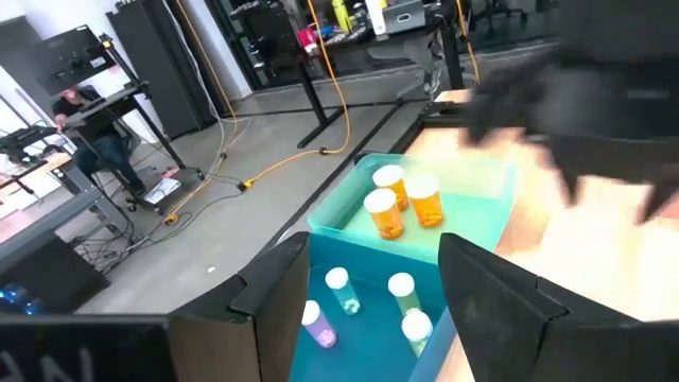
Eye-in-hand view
camera range to the spot at column 358, row 180 (centimeters):
60.3
camera range to the spot at column 265, row 69 (centimeters):
280.4
camera range to the spot at column 494, row 126 (centimeters):
22.9
camera range to the spot at column 399, row 179 (centimeters):
52.5
camera range to the spot at column 187, row 85 (centimeters):
457.7
camera range to the spot at column 243, row 272 (centimeters):
7.9
camera range to the spot at column 37, row 68 (centimeters):
231.2
